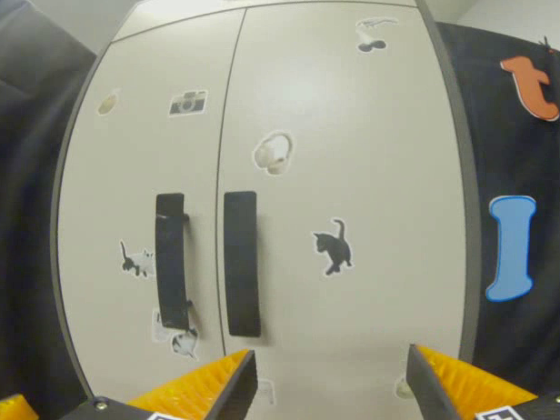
Of the point at (94, 320) and the point at (284, 416), the more remote from the camera is the point at (94, 320).
From the lens, the point at (226, 265) is about 241mm away.
The estimated depth of the point at (153, 63) from the camera is 337mm.
Of the point at (304, 48) and the point at (529, 332), the more remote from the camera is the point at (529, 332).
The distance between the lens and the point at (211, 334) is 280mm.
Measured in 3D, the distance from the point at (284, 416) to the point at (529, 332) is 745mm.
The straight-line distance between the point at (226, 265) and the point at (304, 48) is 290mm.
The distance separating the point at (211, 334) and the point at (153, 63) is roughly 403mm.
